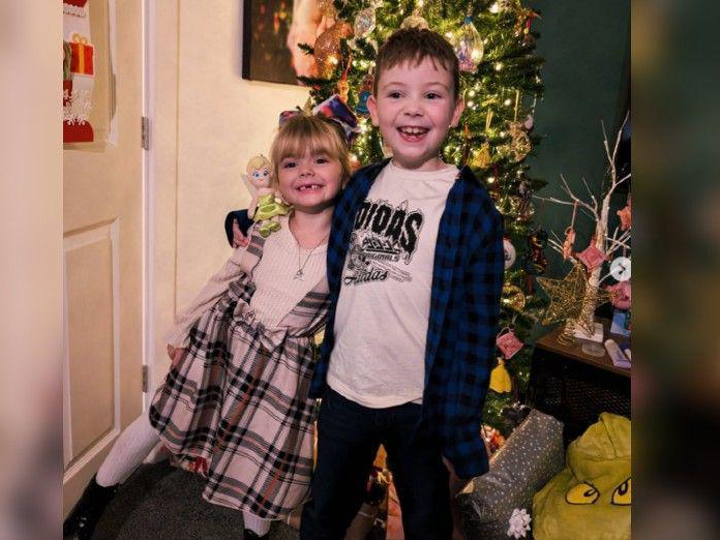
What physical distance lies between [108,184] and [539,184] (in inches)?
62.8

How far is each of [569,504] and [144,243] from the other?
1964mm

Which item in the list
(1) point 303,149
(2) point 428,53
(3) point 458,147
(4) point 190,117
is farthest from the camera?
(4) point 190,117

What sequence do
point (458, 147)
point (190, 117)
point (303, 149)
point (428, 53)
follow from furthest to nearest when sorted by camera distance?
point (190, 117) > point (458, 147) > point (303, 149) > point (428, 53)

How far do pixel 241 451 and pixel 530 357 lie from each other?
1.73 meters

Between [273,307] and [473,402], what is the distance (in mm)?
642

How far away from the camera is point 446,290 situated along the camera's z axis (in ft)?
4.39

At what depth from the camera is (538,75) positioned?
2.12 metres

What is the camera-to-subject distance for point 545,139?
10.8 ft

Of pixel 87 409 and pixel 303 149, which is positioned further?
pixel 87 409

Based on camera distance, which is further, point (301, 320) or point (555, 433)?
point (555, 433)

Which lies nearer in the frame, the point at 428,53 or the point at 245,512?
the point at 428,53

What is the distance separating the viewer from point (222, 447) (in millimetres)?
1691

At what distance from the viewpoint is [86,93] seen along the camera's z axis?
6.27 feet

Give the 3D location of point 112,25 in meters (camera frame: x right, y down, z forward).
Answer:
(-0.88, -0.87, 2.08)

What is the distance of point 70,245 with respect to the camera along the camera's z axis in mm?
1920

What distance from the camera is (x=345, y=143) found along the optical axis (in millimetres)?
1697

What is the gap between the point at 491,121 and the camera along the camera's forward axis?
80.9 inches

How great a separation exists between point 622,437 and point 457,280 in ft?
3.57

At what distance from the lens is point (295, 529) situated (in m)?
2.06

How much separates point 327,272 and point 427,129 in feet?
1.52

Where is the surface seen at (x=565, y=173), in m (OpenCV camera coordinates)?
(1.16, -0.55, 3.25)

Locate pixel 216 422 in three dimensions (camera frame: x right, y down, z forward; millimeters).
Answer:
(-438, 466, 1774)
